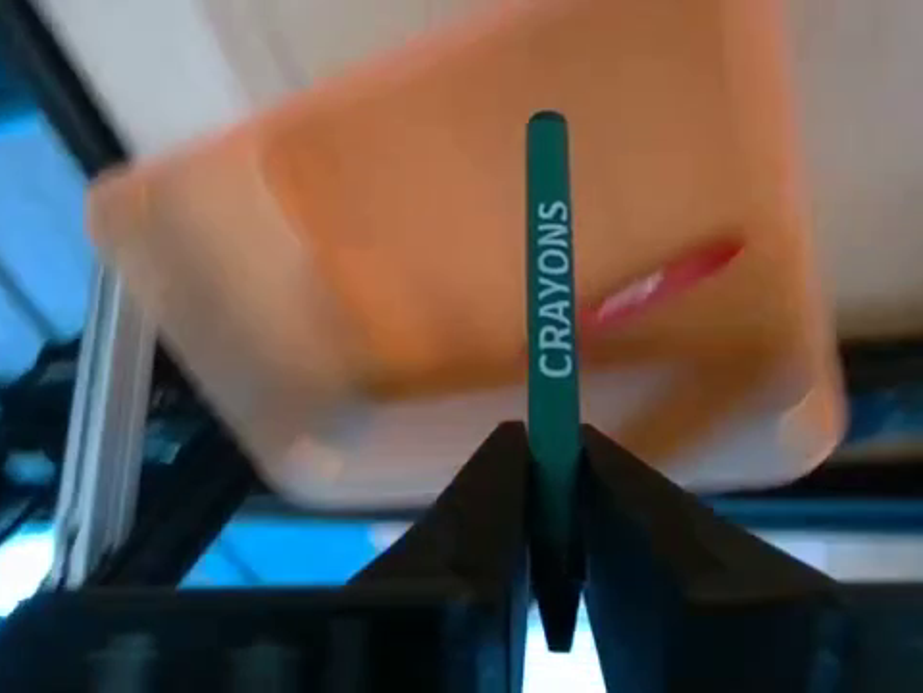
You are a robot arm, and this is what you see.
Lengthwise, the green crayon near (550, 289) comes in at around 84 mm.
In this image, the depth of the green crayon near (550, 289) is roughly 97 mm.
